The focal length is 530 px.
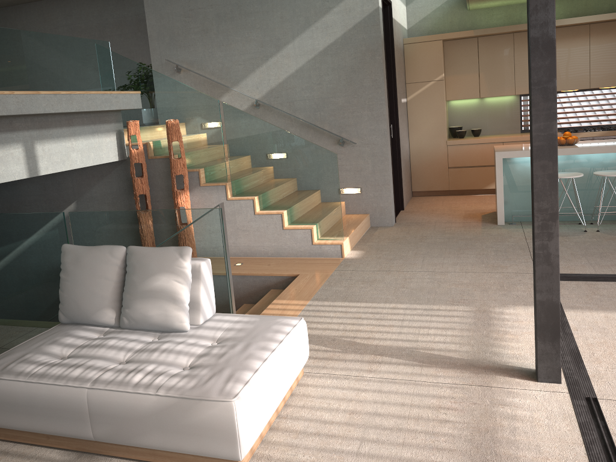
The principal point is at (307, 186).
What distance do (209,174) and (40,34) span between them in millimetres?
2198

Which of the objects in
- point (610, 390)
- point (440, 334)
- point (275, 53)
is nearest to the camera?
point (610, 390)

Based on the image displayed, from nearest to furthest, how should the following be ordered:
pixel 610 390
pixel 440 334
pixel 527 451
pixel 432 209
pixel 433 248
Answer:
pixel 527 451 < pixel 610 390 < pixel 440 334 < pixel 433 248 < pixel 432 209

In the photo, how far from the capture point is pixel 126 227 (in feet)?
13.1

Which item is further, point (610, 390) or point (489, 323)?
point (489, 323)

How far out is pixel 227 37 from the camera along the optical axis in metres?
7.18

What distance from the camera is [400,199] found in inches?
308

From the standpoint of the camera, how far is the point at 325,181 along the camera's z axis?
5.70m

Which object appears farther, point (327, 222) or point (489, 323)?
point (327, 222)

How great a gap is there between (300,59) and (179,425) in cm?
530

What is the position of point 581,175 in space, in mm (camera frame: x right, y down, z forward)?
(3022, -122, 5876)

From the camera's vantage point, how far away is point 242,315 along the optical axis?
334 centimetres

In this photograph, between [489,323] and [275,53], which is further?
[275,53]

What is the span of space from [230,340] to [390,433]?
968 millimetres

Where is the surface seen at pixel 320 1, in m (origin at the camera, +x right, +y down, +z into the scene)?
(0.16, -2.34, 6.72)

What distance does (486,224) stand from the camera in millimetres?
6588

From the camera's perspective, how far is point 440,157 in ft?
28.2

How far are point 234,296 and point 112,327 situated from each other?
2311 mm

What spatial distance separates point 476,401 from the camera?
2.84 metres

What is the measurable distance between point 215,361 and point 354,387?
888 mm

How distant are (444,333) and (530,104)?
1728 millimetres

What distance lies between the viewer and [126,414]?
2.49m

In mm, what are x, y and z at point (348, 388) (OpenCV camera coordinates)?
(235, 1172, 3077)
